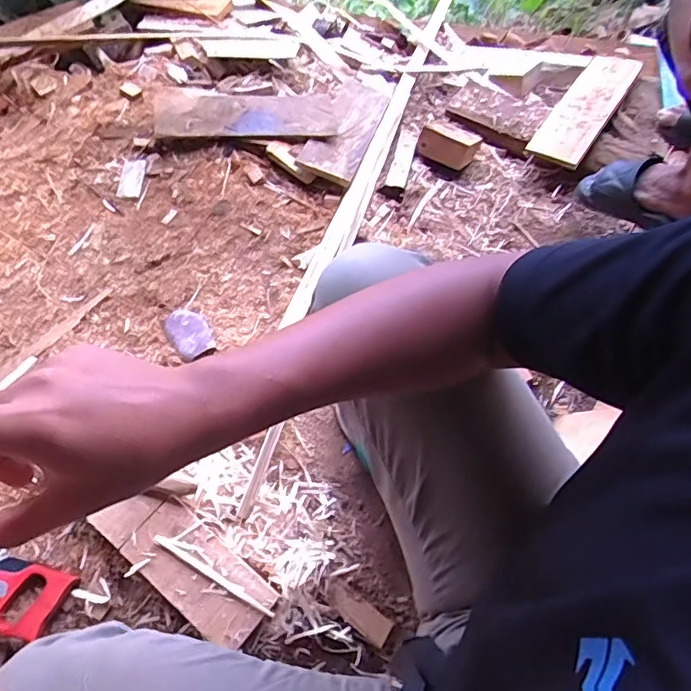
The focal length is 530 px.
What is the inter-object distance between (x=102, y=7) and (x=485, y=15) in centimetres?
106.5

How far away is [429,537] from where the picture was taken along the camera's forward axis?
0.504 m

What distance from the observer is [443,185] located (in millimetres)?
1097

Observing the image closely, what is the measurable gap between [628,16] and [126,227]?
1.405 m

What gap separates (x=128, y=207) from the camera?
103.8 centimetres

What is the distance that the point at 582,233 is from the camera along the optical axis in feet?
3.403

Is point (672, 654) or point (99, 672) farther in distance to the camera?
point (99, 672)

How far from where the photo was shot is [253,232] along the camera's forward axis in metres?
0.991

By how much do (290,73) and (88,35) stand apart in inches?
18.11

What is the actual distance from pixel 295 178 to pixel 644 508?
3.073ft

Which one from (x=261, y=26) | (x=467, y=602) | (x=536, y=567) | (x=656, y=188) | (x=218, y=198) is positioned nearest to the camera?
(x=536, y=567)

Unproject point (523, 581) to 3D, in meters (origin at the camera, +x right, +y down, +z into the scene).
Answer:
(0.110, 0.146, 0.326)

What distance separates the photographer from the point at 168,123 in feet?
3.542

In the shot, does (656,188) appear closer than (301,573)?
No

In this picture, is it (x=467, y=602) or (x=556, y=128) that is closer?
(x=467, y=602)

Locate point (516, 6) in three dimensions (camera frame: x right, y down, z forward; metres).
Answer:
(0.500, -0.989, 1.537)

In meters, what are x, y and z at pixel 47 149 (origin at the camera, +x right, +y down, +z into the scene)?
(-0.601, -0.396, 1.063)

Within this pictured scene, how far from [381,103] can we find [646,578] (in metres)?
1.186

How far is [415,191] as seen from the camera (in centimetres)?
107.8

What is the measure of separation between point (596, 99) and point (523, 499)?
3.177ft

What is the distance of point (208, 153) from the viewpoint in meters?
1.075

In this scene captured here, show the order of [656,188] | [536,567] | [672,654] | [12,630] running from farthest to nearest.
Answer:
[656,188] > [12,630] > [536,567] > [672,654]

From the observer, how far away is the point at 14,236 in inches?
38.85
